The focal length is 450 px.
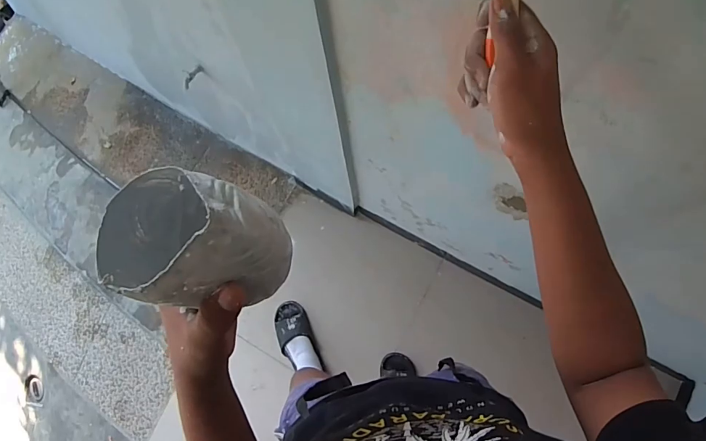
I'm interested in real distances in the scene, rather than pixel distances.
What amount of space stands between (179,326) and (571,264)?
0.312 meters

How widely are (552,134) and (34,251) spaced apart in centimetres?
207.0

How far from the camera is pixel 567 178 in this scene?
0.317m

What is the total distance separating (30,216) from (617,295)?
2.167 meters

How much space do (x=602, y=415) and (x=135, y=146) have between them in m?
1.917

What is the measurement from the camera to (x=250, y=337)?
4.802 ft

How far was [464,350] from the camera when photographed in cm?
142.5

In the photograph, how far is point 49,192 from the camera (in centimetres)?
170.2

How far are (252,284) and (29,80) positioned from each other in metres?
2.597

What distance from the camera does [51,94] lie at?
189.3 cm

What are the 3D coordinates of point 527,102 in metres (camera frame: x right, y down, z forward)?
(0.123, -0.083, 0.292)

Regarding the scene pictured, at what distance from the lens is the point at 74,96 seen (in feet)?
6.044

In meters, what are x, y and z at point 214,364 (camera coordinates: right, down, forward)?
(-0.104, 0.108, 0.311)

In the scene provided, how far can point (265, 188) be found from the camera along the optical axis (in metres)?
1.641

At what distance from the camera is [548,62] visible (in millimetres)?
294

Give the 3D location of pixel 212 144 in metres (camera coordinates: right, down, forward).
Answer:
(-0.574, -0.296, 1.728)

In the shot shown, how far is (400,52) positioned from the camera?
632mm
